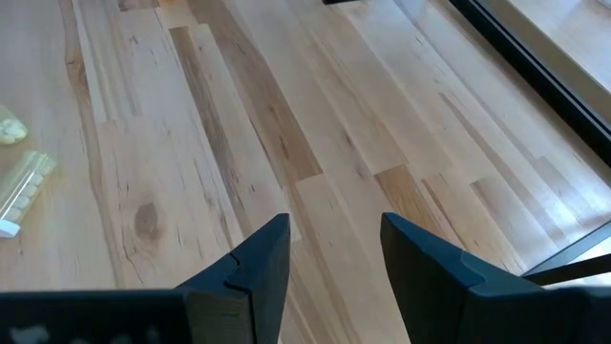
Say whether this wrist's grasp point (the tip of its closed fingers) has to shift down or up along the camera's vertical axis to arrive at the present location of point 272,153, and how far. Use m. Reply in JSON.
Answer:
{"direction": "up", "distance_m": 0.037}

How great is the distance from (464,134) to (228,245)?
0.902 ft

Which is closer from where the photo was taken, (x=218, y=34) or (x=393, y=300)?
(x=393, y=300)

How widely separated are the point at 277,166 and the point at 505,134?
268 mm

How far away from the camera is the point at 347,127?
1.054 ft

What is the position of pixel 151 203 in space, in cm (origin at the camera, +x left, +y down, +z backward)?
(13.1, 2.5, -25.1)

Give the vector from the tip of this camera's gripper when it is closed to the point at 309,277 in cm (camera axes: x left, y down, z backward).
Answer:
(1.2, 6.4, -13.4)

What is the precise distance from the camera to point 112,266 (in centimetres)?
22.4

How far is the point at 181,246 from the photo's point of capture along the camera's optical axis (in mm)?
239

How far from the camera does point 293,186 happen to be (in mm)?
279

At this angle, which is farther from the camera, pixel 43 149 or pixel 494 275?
pixel 43 149

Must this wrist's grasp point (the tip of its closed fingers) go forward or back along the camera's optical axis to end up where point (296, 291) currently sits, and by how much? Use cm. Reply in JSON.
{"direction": "forward", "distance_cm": 12.8}

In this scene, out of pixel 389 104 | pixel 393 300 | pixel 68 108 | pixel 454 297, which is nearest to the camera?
pixel 454 297

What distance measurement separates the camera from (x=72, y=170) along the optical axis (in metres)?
0.253

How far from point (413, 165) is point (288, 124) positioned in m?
0.133

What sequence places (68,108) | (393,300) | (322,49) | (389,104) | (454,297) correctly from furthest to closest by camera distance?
(322,49), (389,104), (68,108), (393,300), (454,297)

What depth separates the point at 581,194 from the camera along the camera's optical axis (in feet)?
1.082

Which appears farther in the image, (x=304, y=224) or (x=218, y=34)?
(x=218, y=34)

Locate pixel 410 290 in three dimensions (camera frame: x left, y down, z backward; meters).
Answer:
(-0.026, 0.031, -0.083)

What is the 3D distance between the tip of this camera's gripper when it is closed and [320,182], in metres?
0.176

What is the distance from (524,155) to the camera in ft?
1.127

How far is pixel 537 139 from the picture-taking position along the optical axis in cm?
35.9

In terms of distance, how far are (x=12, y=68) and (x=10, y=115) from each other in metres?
0.074

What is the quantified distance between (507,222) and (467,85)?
179mm

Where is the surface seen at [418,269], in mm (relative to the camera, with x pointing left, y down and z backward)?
(-27, 24, -77)

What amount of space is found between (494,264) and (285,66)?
289mm

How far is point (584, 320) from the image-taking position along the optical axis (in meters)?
0.036
